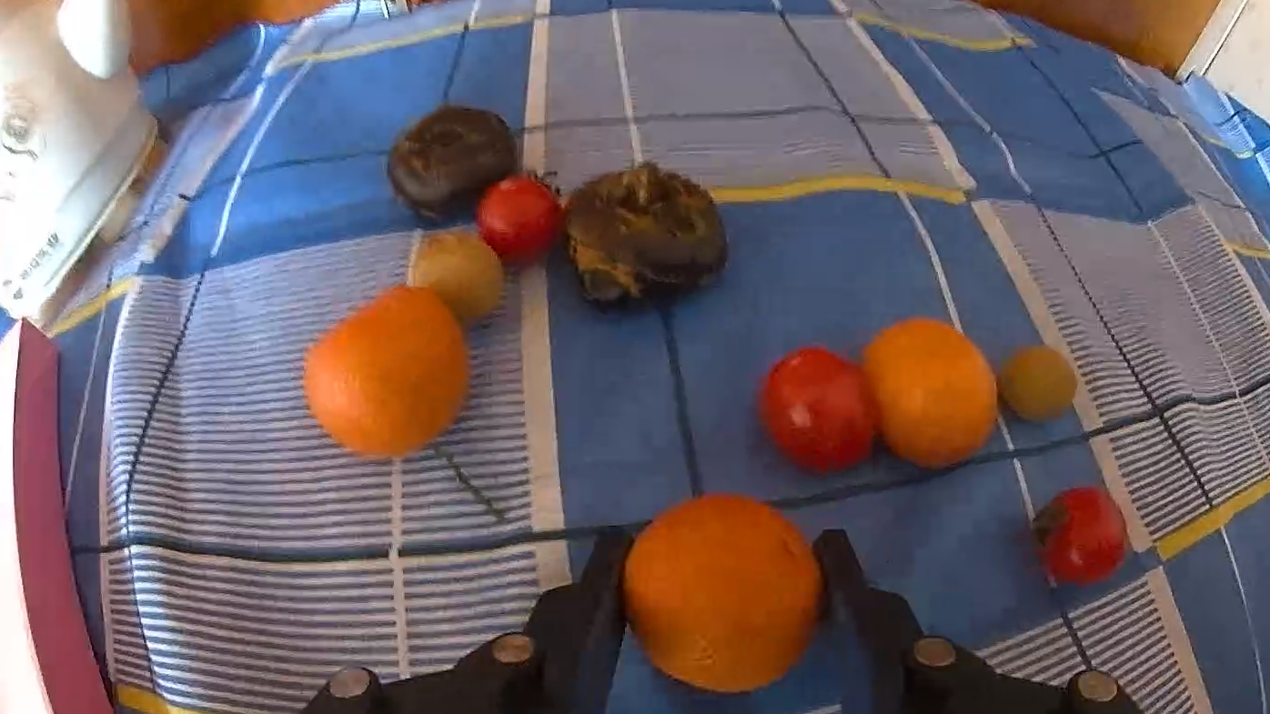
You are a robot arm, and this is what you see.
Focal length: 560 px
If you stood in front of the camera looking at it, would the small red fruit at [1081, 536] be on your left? Yes
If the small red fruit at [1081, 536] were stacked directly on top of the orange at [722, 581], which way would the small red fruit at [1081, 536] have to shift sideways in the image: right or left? Left
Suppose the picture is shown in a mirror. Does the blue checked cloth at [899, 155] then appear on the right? No
